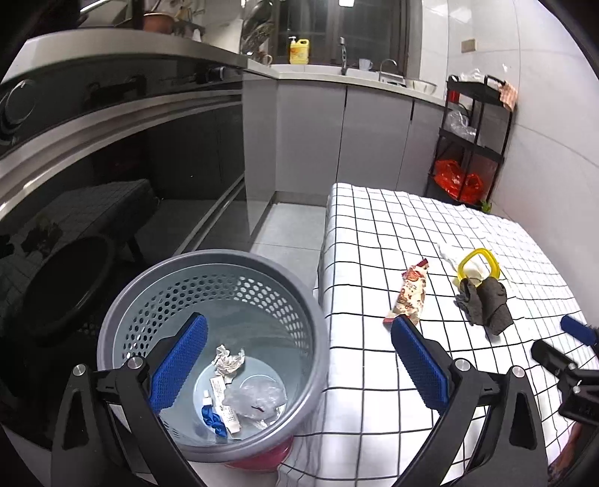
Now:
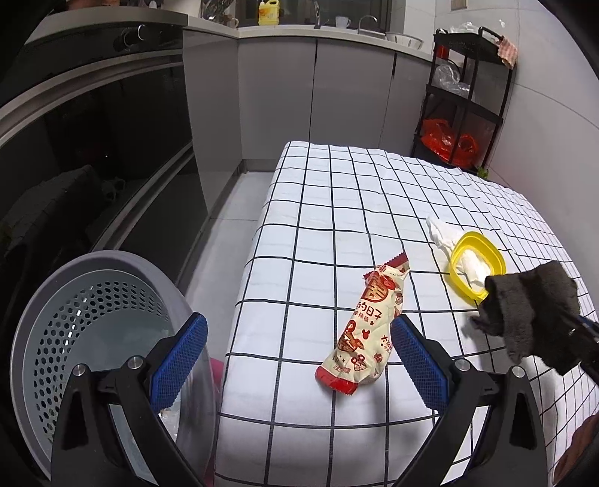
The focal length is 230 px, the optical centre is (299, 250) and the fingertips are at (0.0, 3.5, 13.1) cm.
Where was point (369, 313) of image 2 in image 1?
[410, 286]
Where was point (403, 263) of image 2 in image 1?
[425, 264]
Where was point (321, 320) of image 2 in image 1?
[381, 296]
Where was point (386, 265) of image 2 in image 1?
[415, 265]
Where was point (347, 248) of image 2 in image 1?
[390, 259]
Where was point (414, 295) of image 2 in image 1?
[432, 287]
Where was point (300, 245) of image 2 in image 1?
[362, 256]
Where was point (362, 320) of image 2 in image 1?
[407, 289]
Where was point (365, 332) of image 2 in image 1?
[409, 295]
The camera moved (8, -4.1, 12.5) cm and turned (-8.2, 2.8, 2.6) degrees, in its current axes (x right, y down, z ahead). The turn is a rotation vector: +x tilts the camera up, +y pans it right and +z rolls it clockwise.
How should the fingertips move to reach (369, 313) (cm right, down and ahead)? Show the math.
In image 1: (410, 286)
Lens distortion: small
Corrected for the turn = (410, 286) rotated by (8.2, -2.8, -2.6) degrees = (396, 248)
Disparity in y = 248 - 313 = -65 px
Pixels from centre = 248 - 250 = -2 px
Depth = (focal length × move down - pixels from centre × move ahead) / disparity = (230 × (-4.1) - (-2) × 12.5) / (-65) = (-943 - (-25)) / (-65) = -918 / (-65) = 14.1 cm
Right of the camera ≈ 4.5 cm
Down from the camera ≈ 4.1 cm
Offset = (right, down, depth) - fingertips = (4.5, 4.1, 14.1) - (0.0, 3.5, 13.1) = (4.5, 0.6, 1.0) cm
Is that point where the fingertips would close? maybe
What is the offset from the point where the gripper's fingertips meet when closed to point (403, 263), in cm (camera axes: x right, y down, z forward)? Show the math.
In image 1: (425, 264)
Lens distortion: large, but it has little effect on this depth
Corrected for the turn = (425, 264) rotated by (8.2, -2.8, -2.6) degrees = (411, 226)
Disparity in y = 226 - 263 = -37 px
Pixels from centre = 226 - 250 = -24 px
Depth = (focal length × move down - pixels from centre × move ahead) / disparity = (230 × (-4.1) - (-24) × 12.5) / (-37) = (-943 - (-300)) / (-37) = -643 / (-37) = 17.4 cm
Right of the camera ≈ 8.5 cm
Down from the camera ≈ 1.0 cm
Offset = (right, down, depth) - fingertips = (8.5, 1.0, 17.4) - (0.0, 3.5, 13.1) = (8.5, -2.5, 4.3) cm
Is that point where the fingertips would close? no
